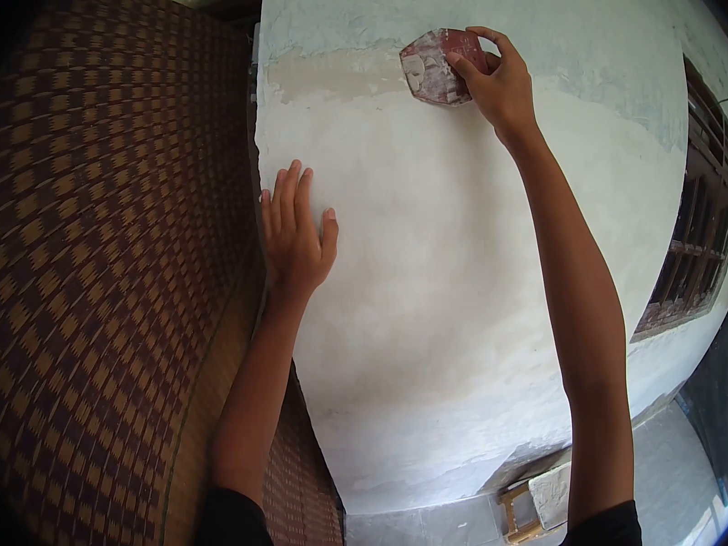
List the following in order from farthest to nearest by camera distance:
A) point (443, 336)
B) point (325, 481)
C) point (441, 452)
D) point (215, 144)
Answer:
point (325, 481) → point (441, 452) → point (443, 336) → point (215, 144)

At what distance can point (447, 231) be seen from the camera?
373 mm

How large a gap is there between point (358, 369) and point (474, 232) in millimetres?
318

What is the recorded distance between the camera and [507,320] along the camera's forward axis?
0.453 m

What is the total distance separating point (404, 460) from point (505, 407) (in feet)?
1.147

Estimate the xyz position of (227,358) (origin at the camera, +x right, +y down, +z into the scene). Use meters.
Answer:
(-0.214, 0.132, 0.385)

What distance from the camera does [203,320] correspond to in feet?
1.078

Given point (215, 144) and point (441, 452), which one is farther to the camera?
point (441, 452)

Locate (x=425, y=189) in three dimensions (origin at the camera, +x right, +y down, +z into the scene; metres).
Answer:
(0.079, -0.108, 0.344)

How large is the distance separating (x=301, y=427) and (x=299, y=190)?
0.765 metres

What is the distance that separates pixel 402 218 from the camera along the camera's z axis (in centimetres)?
36.2

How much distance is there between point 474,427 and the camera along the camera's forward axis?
653 mm

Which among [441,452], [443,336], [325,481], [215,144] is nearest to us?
[215,144]

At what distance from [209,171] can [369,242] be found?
26.3 centimetres

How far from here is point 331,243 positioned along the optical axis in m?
0.353

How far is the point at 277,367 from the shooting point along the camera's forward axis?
332mm

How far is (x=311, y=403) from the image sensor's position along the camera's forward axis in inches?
21.86

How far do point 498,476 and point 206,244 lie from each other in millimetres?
1470

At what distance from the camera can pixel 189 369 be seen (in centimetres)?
27.1

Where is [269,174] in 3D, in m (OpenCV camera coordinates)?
(-0.120, -0.125, 0.326)

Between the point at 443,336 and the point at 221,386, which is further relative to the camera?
the point at 443,336

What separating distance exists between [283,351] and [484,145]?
0.374 metres

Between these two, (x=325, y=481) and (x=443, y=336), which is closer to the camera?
(x=443, y=336)
